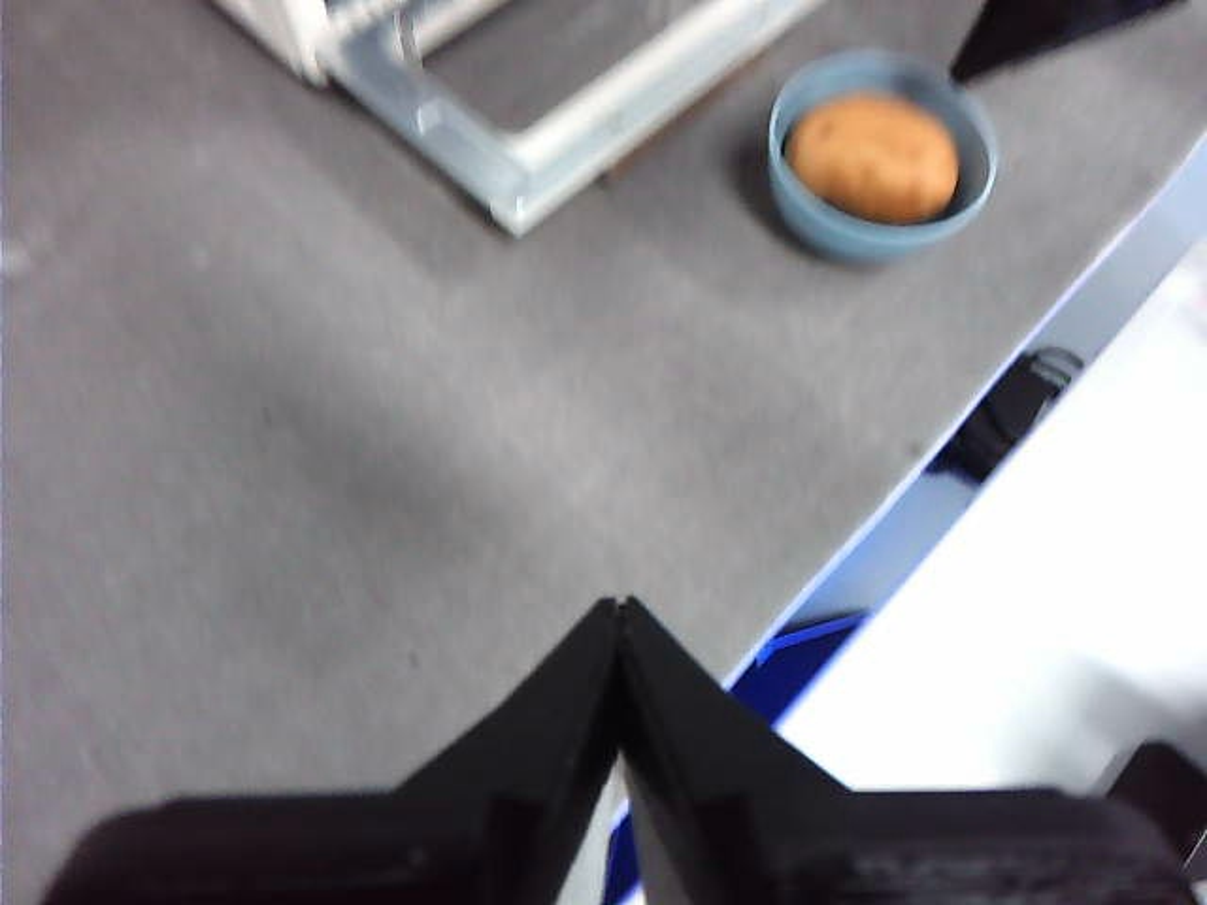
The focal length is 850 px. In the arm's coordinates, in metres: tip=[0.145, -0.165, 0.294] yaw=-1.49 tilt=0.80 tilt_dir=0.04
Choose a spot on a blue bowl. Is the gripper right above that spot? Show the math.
Blue bowl: pixel (843, 236)
Spot straight below the gripper: (598, 793)
Offset right in the picture ≈ 0.128 m
Offset up in the picture ≈ 0.274 m
Picture right, in the arm's axes = (cos(yaw), sin(yaw)) = (cos(-1.49), sin(-1.49)) = (0.081, -0.997)
Picture up, in the arm's axes = (-sin(yaw), cos(yaw)) = (0.997, 0.081)
Move = offset right · picture right + offset up · picture up = 0.128 · (0.081, -0.997) + 0.274 · (0.997, 0.081) = (0.284, -0.105) m
Target = tip + move = (0.145, -0.165) + (0.284, -0.105) = (0.429, -0.270) m
Length of the move = √(0.284² + (-0.105)²) = 0.303 m
Lined up (within 0.02 m)? 0.303 ≥ 0.02, so no
